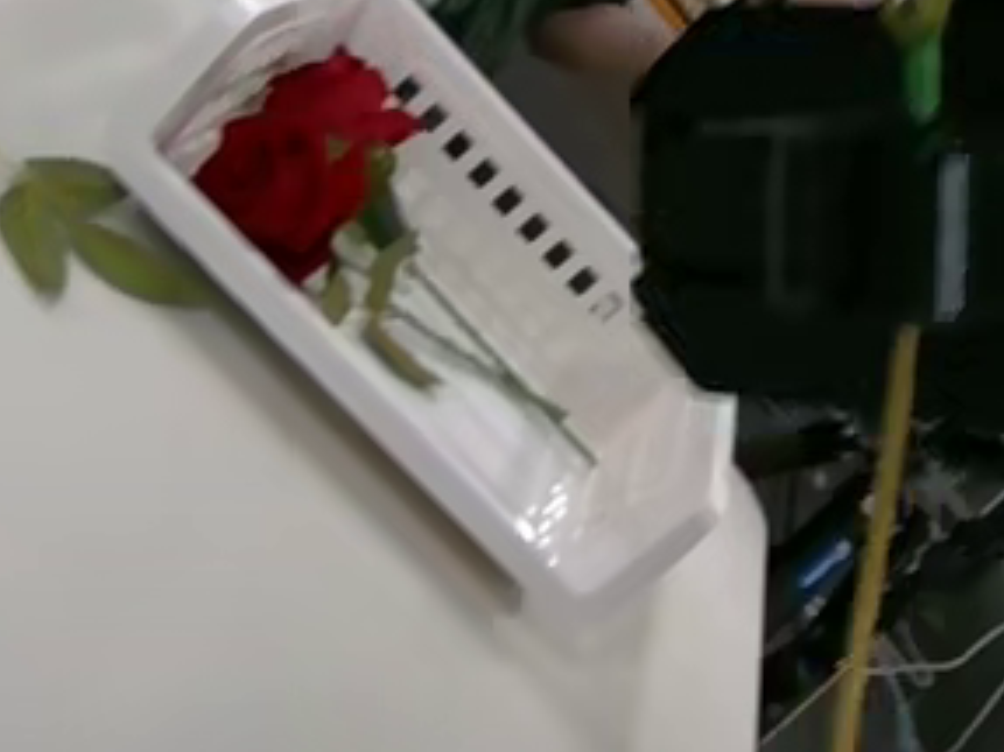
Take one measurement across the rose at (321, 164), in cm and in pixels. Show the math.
Physical size ≈ 7.3 cm
Edge pixels: (262, 105), (361, 204)
Apparent size = √((361 - 262)² + (204 - 105)²) = 140 px
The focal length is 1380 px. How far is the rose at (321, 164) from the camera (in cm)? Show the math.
Depth = focal length · physical size / apparent size = 1380 · 7.3 / 140 = 72.0 cm
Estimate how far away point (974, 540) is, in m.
1.26
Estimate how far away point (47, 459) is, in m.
0.53
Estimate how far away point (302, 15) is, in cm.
77.0
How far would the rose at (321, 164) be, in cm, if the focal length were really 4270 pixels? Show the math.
Depth = focal length · physical size / apparent size = 4270 · 7.3 / 140 = 222.7 cm
